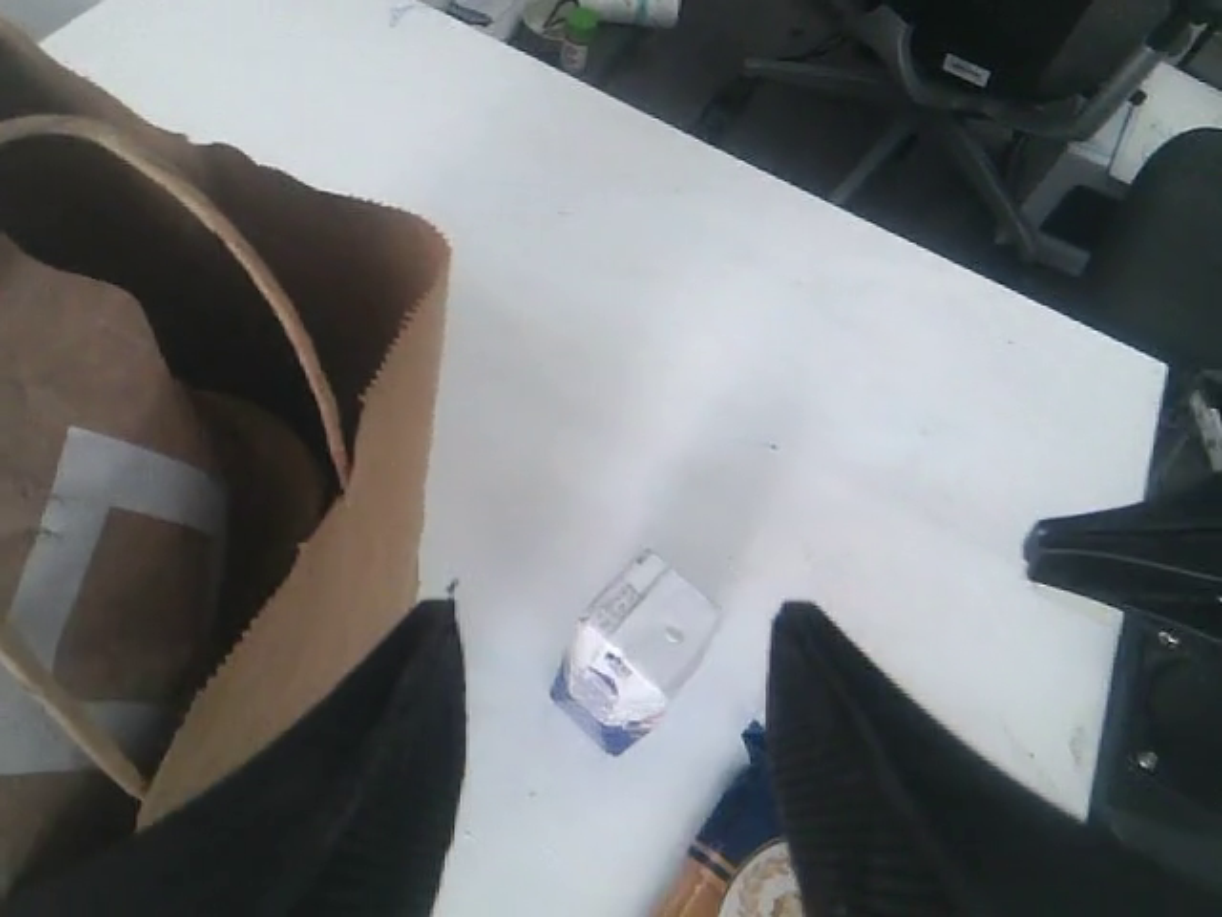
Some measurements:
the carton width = 4.5 centimeters
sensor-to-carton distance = 35.9 centimeters
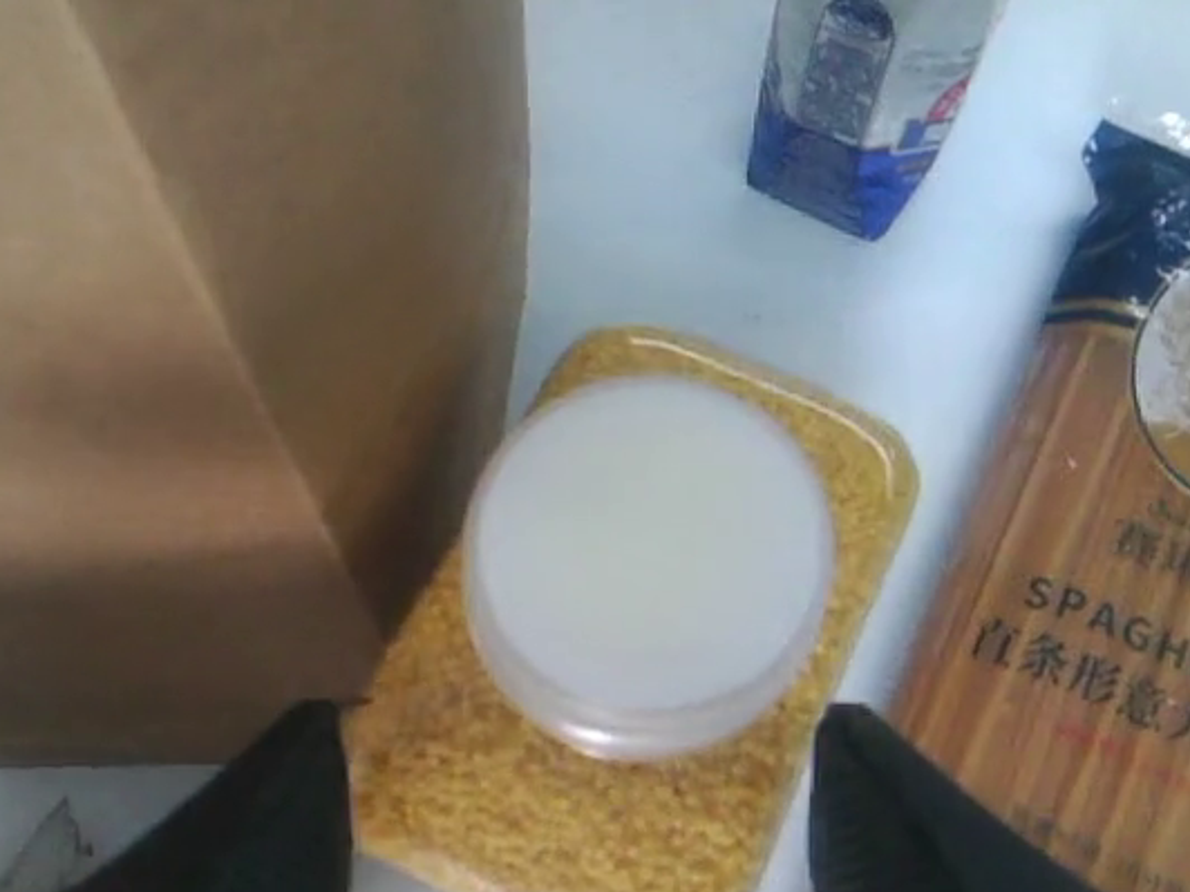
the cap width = 3.9 centimeters
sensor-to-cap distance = 11.7 centimeters
